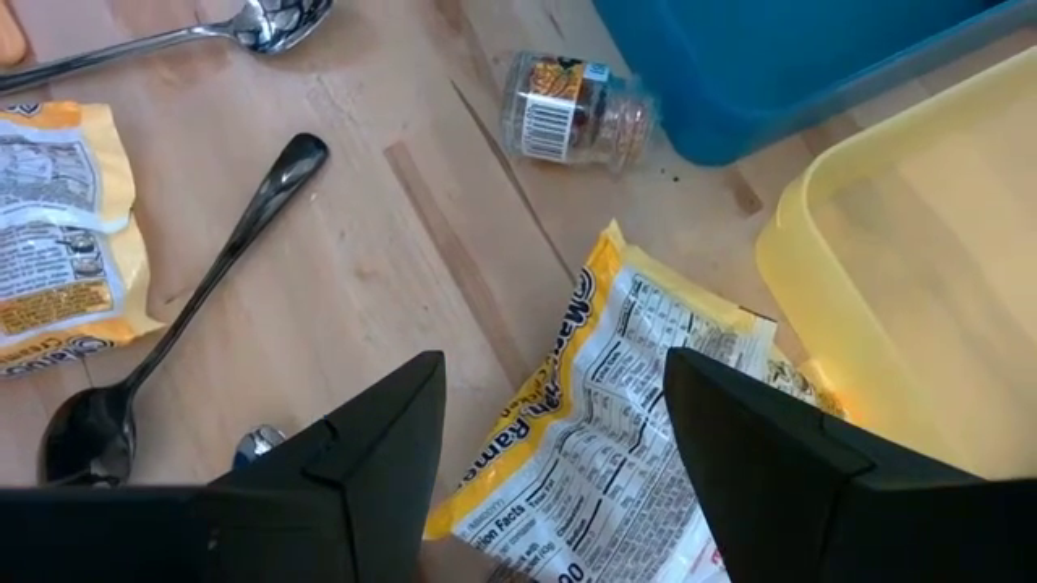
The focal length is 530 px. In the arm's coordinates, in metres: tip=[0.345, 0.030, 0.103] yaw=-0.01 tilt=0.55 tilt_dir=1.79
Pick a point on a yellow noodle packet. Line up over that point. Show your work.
Yellow noodle packet: at (624, 438)
Spot straight below the gripper: (577, 381)
Gap right in the image ≈ 0.014 m
Gap up in the image ≈ -0.018 m
Image right, in the arm's axes = (cos(yaw), sin(yaw)) = (cos(-0.01), sin(-0.01)) = (1.000, -0.010)
Image up, in the arm's axes = (-sin(yaw), cos(yaw)) = (0.010, 1.000)
Move = gap right · image right + gap up · image up = 0.014 · (1.000, -0.010) + (-0.018) · (0.010, 1.000) = (0.014, -0.018) m
New position = tip + move = (0.345, 0.030) + (0.014, -0.018) = (0.359, 0.012) m
Distance to move = √(0.014² + (-0.018)²) = 0.023 m
Lined up before moving (within 0.02 m)? 0.023 ≥ 0.02, so no
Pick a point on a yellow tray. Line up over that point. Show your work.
Yellow tray: at (908, 277)
Spot straight below the gripper: (577, 381)
Gap right in the image ≈ 0.136 m
Gap up in the image ≈ 0.042 m
Image right, in the arm's axes = (cos(yaw), sin(yaw)) = (cos(-0.01), sin(-0.01)) = (1.000, -0.010)
Image up, in the arm's axes = (-sin(yaw), cos(yaw)) = (0.010, 1.000)
Move = gap right · image right + gap up · image up = 0.136 · (1.000, -0.010) + 0.042 · (0.010, 1.000) = (0.136, 0.041) m
New position = tip + move = (0.345, 0.030) + (0.136, 0.041) = (0.481, 0.071) m
Distance to move = √(0.136² + 0.041²) = 0.142 m
Lined up before moving (within 0.02 m)? 0.142 ≥ 0.02, so no
